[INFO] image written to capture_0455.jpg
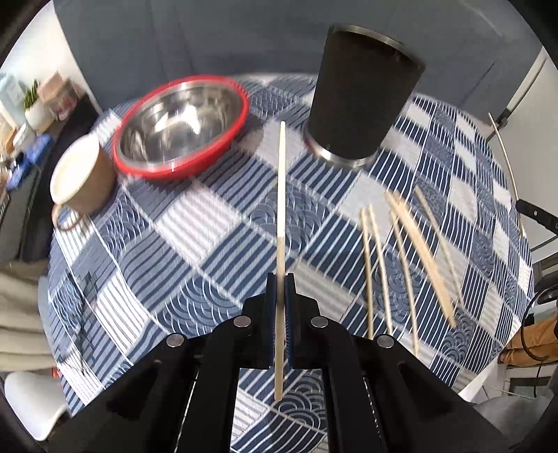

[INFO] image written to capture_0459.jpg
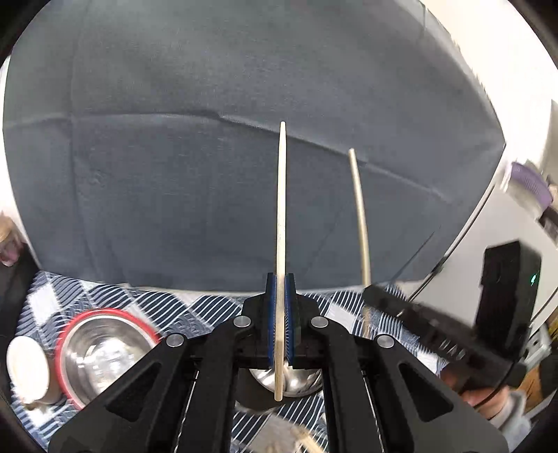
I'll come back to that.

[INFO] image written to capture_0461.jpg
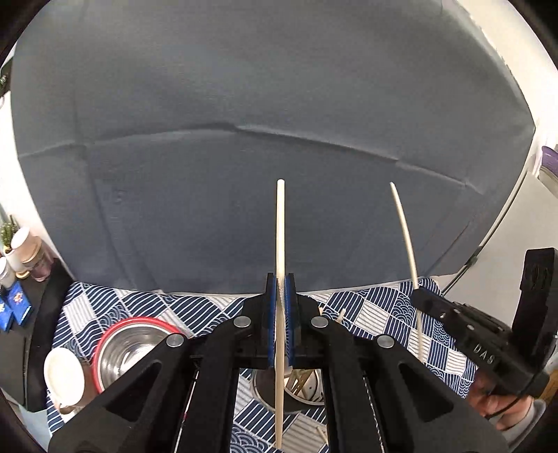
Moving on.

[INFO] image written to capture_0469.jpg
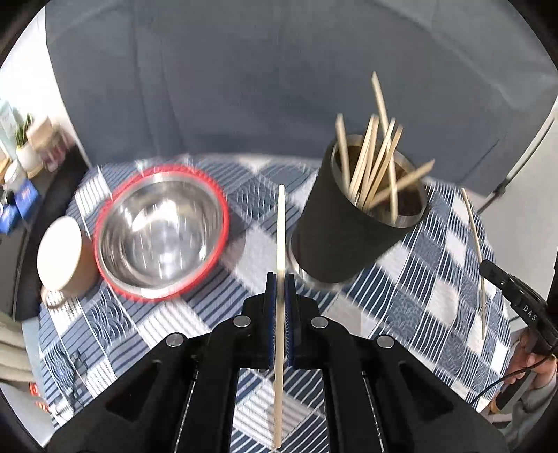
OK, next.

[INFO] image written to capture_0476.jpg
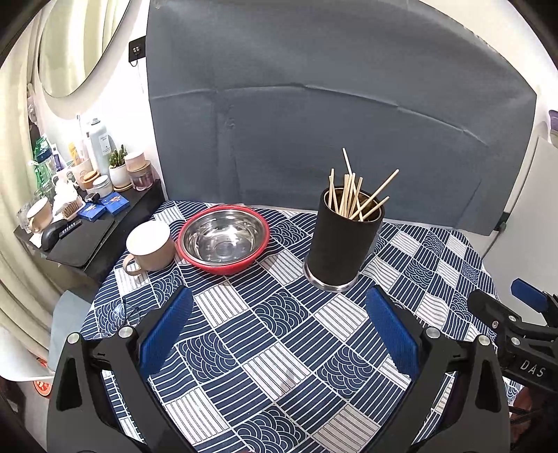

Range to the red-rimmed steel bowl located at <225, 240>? 0.448 m
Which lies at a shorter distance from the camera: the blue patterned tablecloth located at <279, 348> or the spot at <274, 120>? the blue patterned tablecloth located at <279, 348>
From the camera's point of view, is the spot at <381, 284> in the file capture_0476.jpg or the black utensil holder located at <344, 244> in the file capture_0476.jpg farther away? the spot at <381, 284> in the file capture_0476.jpg
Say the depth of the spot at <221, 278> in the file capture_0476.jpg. 0.395 m
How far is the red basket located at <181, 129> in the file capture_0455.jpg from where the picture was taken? 0.257 m
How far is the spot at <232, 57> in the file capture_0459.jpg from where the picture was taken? 0.161 m
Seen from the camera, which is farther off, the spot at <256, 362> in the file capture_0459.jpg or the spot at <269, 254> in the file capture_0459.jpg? the spot at <269, 254> in the file capture_0459.jpg
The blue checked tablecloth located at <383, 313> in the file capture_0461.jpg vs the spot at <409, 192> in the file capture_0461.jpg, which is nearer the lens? the spot at <409, 192> in the file capture_0461.jpg
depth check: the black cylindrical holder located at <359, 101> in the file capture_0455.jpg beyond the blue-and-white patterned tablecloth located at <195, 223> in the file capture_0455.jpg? no
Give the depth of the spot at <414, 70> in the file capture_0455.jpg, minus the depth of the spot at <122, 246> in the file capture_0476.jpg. -0.285 m
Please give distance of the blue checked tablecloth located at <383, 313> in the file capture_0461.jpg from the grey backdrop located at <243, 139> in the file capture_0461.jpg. 0.463 m
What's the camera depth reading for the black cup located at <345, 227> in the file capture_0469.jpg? 0.167 m
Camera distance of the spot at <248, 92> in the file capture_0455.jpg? 0.317 m
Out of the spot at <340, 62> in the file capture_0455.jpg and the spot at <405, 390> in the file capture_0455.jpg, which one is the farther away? the spot at <340, 62> in the file capture_0455.jpg
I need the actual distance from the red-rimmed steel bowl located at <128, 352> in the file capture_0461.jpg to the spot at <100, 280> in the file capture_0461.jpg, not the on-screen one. 0.178 m
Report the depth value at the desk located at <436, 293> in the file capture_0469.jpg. 0.289 m
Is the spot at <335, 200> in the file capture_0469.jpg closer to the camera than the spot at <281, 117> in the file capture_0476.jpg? yes
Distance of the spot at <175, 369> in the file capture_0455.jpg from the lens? 0.052 m
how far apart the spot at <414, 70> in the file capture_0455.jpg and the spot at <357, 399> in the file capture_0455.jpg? 0.234 m
